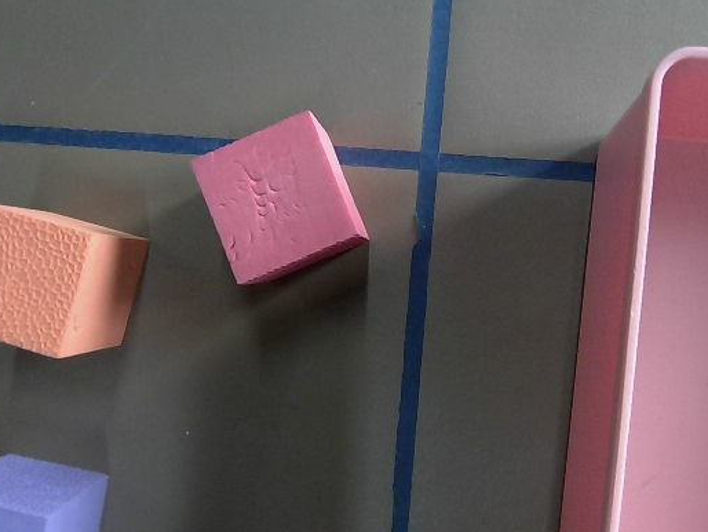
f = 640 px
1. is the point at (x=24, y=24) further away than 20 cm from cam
Yes.
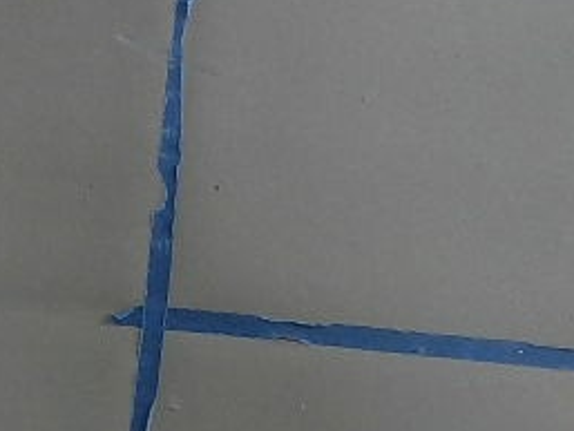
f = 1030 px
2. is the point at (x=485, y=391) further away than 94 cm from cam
No.
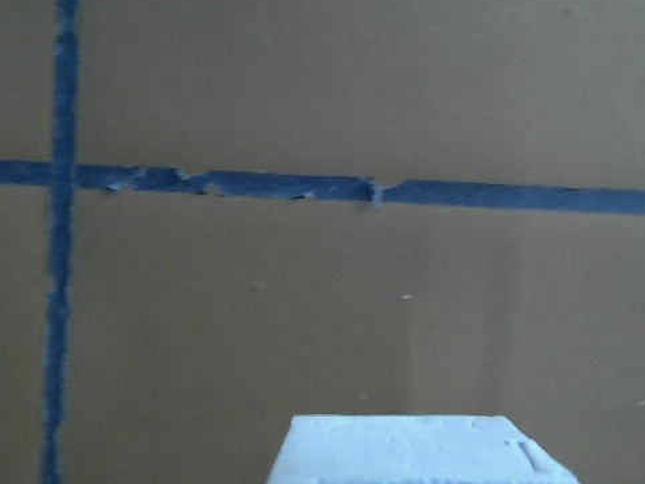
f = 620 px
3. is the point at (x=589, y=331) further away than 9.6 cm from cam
Yes.
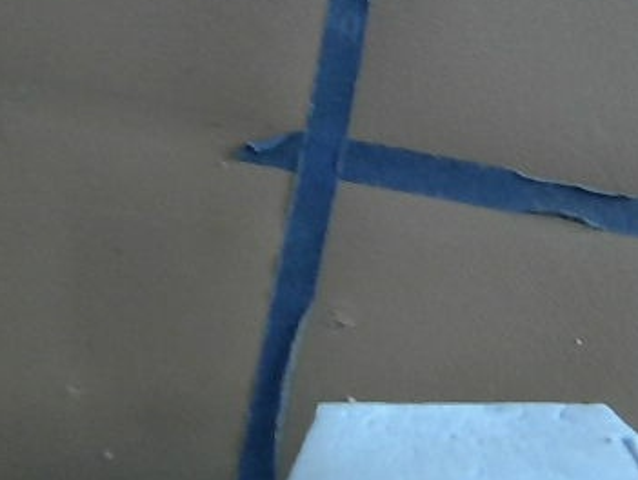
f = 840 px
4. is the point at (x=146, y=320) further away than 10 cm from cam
Yes.
